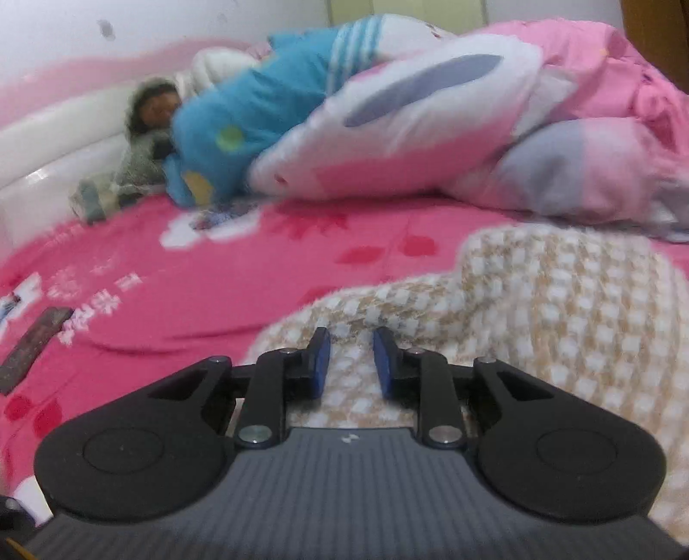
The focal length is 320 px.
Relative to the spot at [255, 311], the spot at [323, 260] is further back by 0.068 metres.
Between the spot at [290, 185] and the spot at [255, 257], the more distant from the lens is the spot at [290, 185].
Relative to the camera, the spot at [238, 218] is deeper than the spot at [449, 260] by 0.174 metres.
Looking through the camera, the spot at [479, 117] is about 0.331 metres away.
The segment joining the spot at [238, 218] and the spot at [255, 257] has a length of 0.155 metres.
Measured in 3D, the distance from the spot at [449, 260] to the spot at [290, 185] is 0.272 metres.
